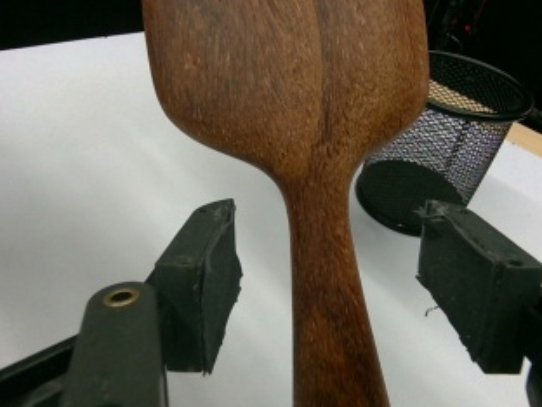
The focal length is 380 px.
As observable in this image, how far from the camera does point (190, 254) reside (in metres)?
0.074

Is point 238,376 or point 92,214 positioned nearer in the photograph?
point 238,376

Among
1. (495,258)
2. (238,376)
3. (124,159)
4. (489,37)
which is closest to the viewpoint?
(495,258)

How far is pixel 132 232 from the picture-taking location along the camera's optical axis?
9.53 inches

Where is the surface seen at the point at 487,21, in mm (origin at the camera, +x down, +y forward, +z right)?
(-769, 1530, 916)

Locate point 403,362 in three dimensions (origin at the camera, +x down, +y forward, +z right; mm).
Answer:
(82, 190, 69)

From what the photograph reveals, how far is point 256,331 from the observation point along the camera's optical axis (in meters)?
0.198

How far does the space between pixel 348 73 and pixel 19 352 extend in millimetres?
193

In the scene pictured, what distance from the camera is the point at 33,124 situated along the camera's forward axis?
1.042 ft

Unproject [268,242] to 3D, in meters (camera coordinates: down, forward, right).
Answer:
(0.025, 0.244, -0.001)

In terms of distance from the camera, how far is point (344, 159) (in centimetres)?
8.8

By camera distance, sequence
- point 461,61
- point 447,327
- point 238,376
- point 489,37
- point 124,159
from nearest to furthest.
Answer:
point 238,376
point 447,327
point 461,61
point 124,159
point 489,37

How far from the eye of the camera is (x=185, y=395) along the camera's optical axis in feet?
0.567

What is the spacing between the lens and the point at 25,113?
1.074 ft

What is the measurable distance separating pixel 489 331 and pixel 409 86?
5.7 centimetres

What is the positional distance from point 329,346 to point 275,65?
64mm

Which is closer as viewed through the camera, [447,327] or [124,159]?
[447,327]

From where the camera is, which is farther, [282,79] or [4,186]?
[4,186]

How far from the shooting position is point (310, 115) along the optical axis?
3.42 inches

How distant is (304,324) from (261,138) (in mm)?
43

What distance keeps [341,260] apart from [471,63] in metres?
0.222

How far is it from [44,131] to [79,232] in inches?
4.77

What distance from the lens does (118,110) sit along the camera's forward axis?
0.343 meters
